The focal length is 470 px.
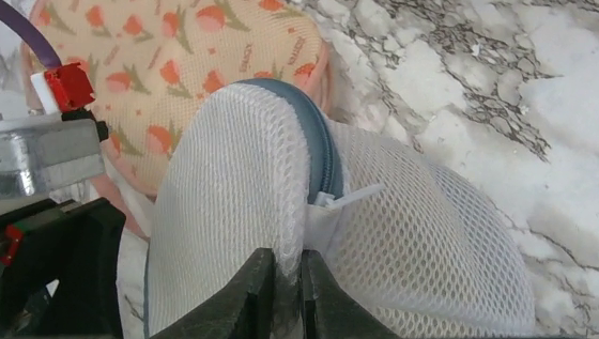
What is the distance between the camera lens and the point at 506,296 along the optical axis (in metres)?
0.154

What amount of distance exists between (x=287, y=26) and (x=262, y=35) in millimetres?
21

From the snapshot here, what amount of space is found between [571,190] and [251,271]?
0.807 feet

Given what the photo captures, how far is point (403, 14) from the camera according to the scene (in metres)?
0.354

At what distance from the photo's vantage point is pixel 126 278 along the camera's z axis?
385 millimetres

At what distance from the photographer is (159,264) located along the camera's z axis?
0.683ft

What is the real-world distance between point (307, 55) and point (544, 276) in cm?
21.0

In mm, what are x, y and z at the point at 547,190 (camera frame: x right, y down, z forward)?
(157, 14, 289)

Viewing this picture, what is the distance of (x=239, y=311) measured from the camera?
3.56 inches

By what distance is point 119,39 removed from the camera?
431 mm

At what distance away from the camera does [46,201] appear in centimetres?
22.6

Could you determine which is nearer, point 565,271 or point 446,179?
point 446,179

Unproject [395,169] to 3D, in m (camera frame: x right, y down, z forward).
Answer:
(0.039, 0.000, 0.188)

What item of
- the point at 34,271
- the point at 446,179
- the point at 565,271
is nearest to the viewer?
the point at 446,179

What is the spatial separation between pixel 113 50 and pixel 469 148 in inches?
12.45

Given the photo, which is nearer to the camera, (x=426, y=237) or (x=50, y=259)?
(x=426, y=237)

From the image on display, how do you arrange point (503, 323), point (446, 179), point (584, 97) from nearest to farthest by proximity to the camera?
point (503, 323) < point (446, 179) < point (584, 97)

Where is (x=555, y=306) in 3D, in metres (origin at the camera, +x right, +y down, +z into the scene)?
(0.155, 0.083, 0.271)

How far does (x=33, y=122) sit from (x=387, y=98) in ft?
0.788

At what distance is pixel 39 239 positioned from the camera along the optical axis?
208 millimetres

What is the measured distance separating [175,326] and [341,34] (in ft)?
1.049

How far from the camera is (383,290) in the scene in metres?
0.161

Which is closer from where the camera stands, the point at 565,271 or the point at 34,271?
the point at 34,271
